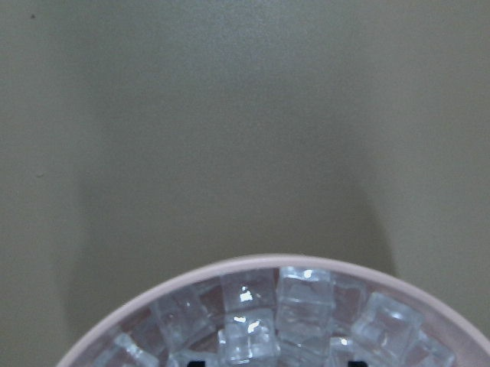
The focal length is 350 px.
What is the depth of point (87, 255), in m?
0.219
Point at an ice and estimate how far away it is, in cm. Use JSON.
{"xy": [247, 290], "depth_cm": 15.0}
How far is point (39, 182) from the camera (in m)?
0.218
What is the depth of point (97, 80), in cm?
21.6
